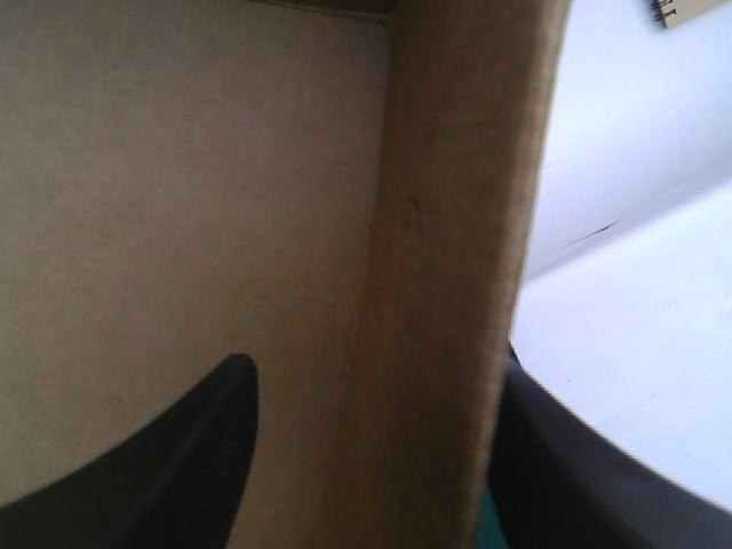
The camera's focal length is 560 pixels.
Query: Which way, and how far, should the hand shift sideways to be centered on the box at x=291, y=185? Give it in cm.
Result: 2.4 centimetres left
Query: How far ahead along the tool axis is the box from the TCP? Give it in cm.
Result: about 6.3 centimetres
Query: In the camera's picture, would you move the gripper up or down to point at the box?
Result: up
